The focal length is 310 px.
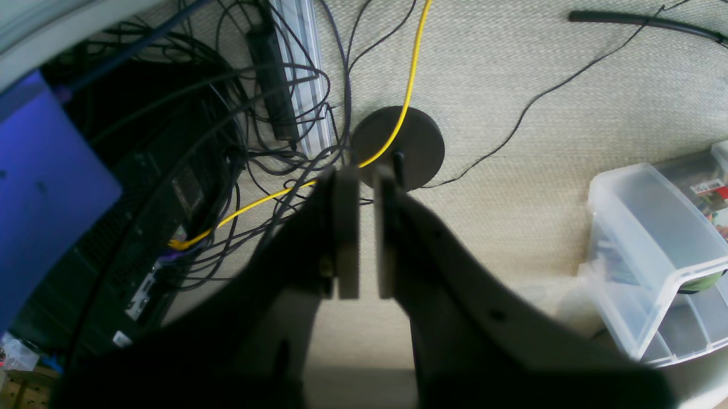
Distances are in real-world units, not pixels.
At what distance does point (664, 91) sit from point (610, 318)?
2.065ft

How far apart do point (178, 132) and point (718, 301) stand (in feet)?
4.59

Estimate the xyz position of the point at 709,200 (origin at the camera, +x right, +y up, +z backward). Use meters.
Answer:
(0.716, 0.010, -0.634)

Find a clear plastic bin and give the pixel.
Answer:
(654, 250)

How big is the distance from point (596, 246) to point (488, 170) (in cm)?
45.3

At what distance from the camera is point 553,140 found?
2.315 ft

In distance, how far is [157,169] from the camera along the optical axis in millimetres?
451

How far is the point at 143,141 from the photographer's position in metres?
0.43

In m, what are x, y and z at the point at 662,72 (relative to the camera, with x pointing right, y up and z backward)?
(0.583, 0.260, -0.600)

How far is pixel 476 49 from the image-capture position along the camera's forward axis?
57.6 cm

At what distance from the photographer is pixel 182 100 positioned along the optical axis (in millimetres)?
529

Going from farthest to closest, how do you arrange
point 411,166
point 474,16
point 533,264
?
point 533,264
point 411,166
point 474,16

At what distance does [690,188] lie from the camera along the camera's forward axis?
665 mm

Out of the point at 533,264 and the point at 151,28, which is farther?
the point at 533,264

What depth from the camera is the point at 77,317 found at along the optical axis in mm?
335

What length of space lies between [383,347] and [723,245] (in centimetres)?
126.8

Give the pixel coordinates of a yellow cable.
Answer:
[410, 86]

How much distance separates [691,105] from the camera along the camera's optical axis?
644mm
